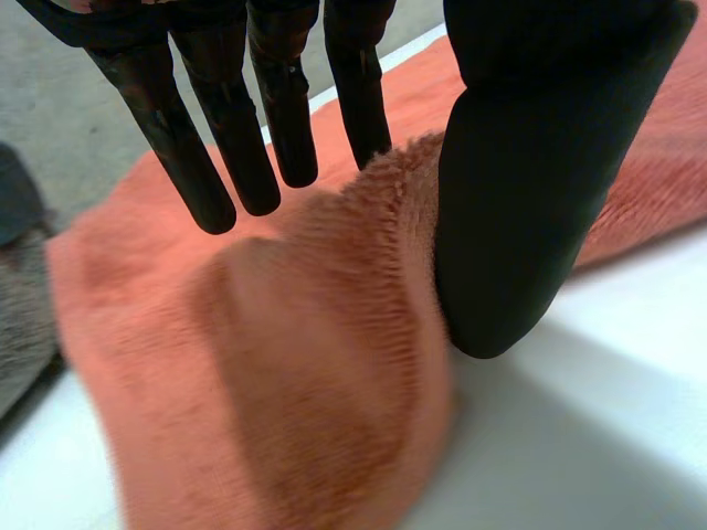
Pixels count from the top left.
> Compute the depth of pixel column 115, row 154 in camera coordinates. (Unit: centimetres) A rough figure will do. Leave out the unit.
57
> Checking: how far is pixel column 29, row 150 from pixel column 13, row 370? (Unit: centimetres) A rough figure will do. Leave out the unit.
46
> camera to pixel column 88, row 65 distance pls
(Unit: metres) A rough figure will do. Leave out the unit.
0.53
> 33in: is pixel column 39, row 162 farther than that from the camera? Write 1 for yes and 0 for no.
0
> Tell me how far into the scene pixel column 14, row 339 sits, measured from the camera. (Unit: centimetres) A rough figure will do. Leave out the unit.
19
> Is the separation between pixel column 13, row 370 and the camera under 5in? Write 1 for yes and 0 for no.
0
